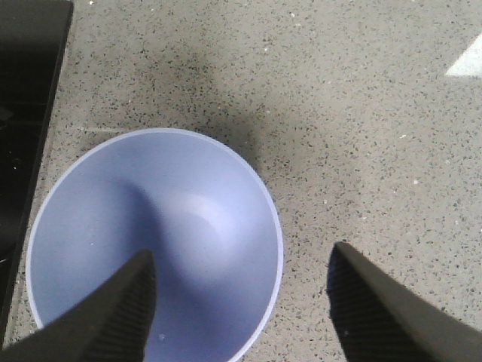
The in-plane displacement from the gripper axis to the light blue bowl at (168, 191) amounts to 2.2 inches to the left and 1.6 inches down.
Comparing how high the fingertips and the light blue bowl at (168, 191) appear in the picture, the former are lower.
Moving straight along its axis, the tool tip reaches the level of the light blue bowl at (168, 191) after 6.4 inches.
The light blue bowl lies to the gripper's left.
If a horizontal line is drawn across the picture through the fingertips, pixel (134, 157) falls above it.
